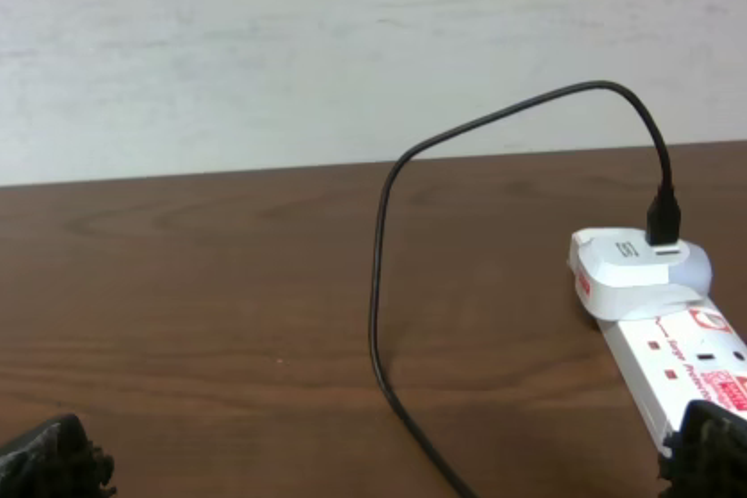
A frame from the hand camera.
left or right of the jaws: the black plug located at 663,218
right
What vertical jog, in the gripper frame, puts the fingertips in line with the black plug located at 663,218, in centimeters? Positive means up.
-4.7
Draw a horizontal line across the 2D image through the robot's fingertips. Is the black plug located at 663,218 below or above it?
above
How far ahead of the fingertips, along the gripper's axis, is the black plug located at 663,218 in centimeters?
23.3
